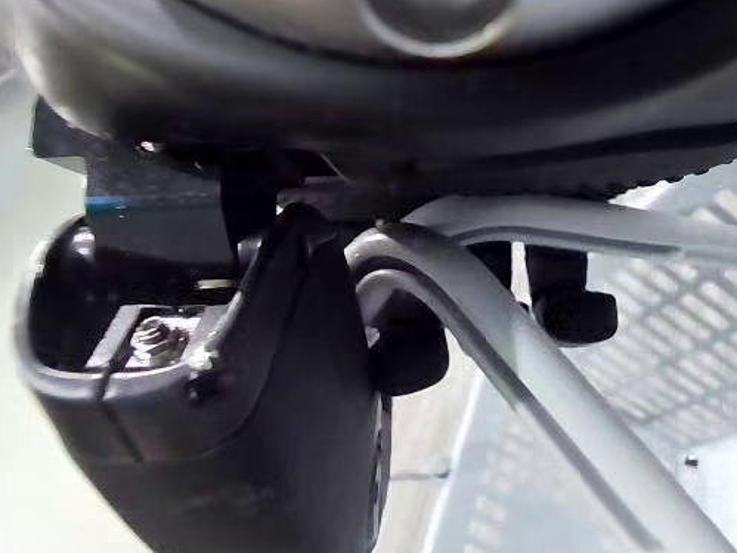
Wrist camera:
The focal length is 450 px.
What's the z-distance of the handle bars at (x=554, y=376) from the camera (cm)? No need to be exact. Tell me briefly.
Looks like 7 cm.
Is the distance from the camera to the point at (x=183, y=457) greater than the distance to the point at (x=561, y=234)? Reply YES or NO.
NO
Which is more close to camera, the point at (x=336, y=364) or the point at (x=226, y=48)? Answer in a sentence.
The closer one is the point at (x=226, y=48).
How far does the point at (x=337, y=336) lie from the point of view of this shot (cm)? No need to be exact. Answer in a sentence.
Its depth is about 7 cm.
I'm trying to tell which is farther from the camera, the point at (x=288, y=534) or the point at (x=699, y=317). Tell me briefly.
The point at (x=699, y=317).
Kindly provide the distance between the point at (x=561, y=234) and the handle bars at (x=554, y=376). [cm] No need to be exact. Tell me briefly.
roughly 3 cm
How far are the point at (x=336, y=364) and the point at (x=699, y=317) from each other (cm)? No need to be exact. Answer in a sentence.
They're about 30 cm apart.
